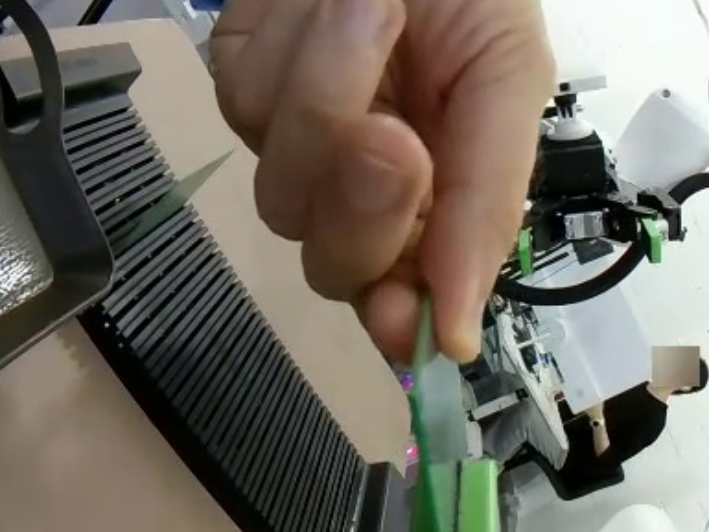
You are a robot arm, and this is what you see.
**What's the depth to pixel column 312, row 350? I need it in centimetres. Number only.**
69.0

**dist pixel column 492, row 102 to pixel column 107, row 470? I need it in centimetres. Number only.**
32.1

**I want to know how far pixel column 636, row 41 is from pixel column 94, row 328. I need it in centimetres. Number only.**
387.3

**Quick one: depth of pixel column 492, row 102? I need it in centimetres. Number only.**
14.9

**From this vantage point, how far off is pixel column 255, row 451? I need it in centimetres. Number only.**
47.8

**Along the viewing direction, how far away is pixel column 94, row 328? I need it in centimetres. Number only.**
40.6

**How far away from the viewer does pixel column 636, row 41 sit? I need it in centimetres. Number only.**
354.6

